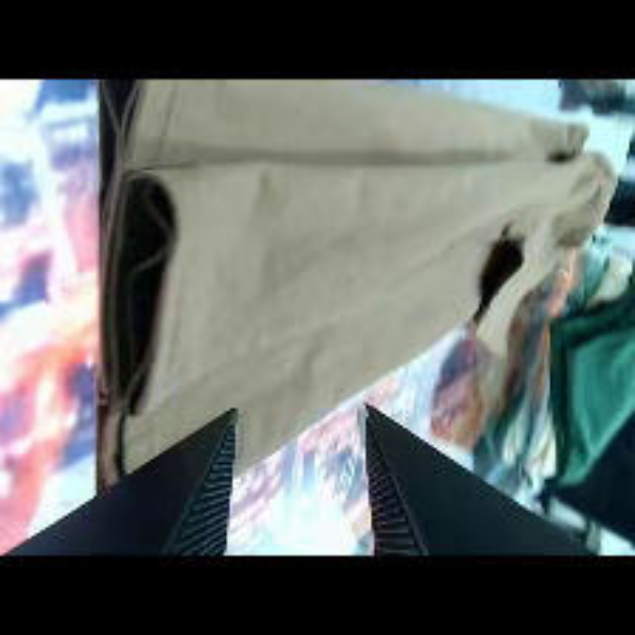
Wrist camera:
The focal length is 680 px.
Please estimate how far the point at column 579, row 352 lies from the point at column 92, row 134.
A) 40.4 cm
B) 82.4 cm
B
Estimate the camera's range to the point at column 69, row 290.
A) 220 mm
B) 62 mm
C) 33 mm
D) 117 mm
A
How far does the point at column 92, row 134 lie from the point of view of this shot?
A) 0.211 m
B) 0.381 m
A
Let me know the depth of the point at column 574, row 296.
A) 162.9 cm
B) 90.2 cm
B
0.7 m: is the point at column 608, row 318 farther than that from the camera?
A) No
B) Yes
B
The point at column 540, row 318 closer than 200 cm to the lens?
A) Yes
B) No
A
